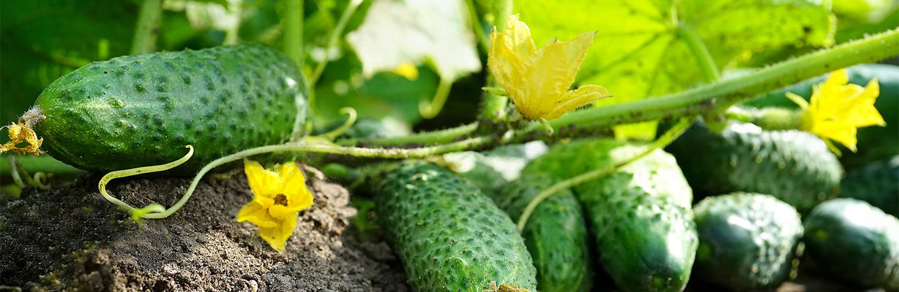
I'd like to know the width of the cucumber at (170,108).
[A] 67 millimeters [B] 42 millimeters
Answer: B
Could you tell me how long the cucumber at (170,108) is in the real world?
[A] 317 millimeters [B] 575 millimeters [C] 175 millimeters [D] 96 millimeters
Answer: D
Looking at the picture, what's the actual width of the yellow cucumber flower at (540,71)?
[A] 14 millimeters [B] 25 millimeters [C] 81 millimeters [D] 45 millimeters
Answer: D
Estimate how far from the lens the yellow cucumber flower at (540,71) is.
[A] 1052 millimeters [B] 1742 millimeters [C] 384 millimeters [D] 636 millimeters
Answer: C
